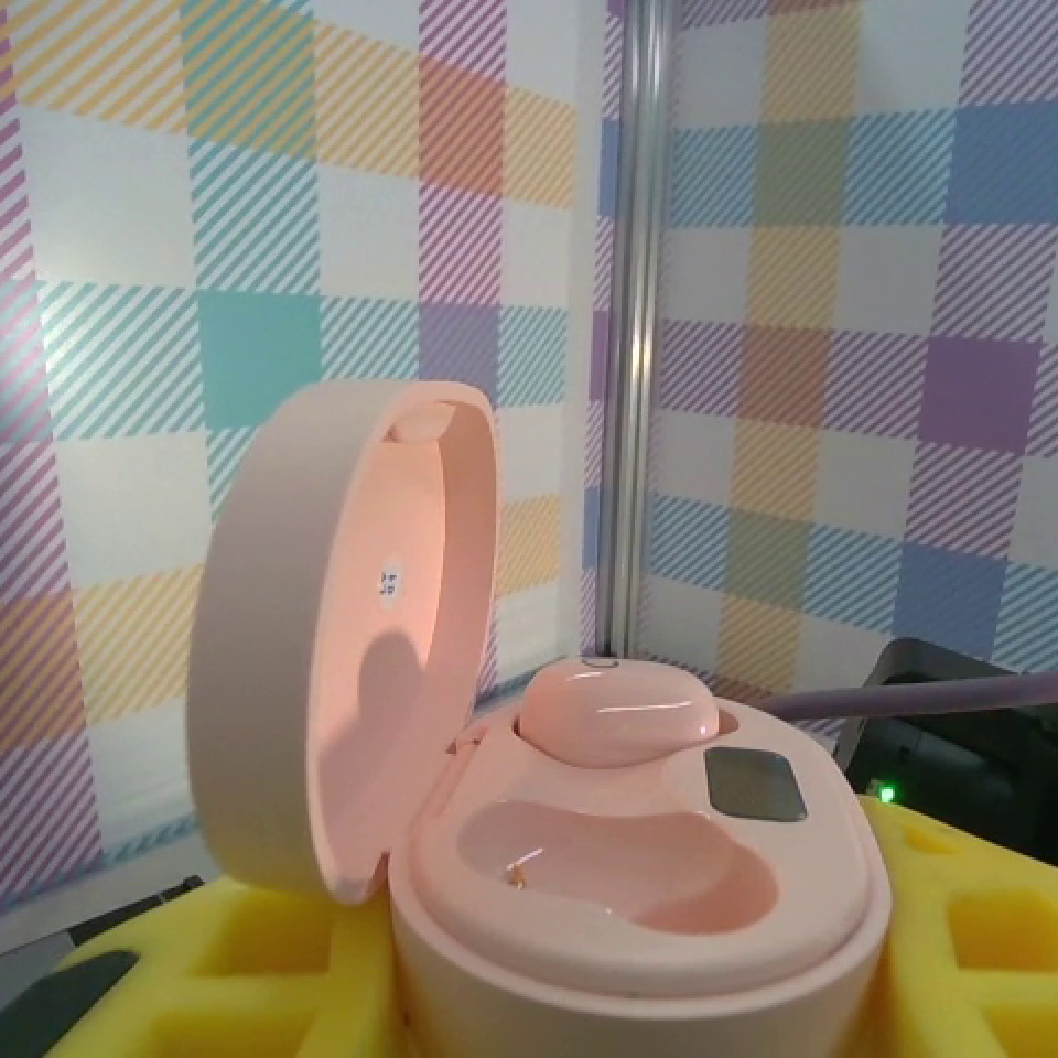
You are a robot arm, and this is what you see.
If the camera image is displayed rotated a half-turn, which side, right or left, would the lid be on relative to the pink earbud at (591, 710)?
right
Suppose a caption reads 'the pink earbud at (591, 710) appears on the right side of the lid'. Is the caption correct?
yes
